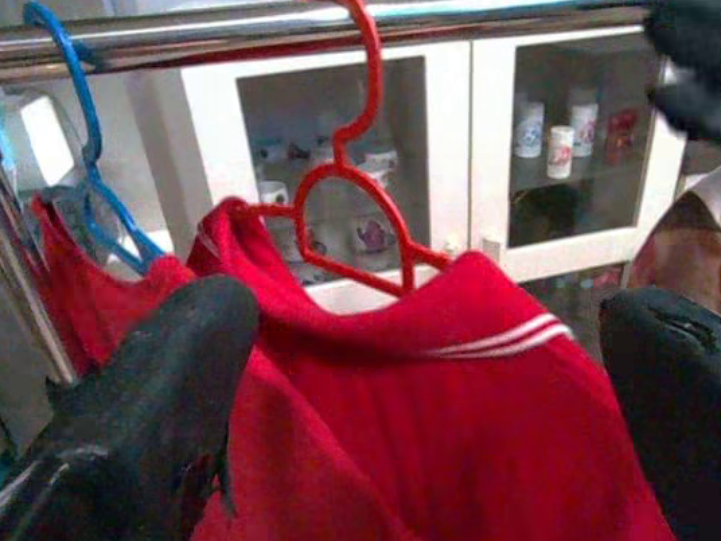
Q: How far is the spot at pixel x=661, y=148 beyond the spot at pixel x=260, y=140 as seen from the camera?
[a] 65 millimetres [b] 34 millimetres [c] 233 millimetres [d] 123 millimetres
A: d
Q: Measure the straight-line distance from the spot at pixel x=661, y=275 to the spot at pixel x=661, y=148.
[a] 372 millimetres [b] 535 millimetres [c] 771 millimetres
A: b
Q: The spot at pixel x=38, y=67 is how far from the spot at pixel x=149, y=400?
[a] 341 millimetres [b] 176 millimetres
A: b
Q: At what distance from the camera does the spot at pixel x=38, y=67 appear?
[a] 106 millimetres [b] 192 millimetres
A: b
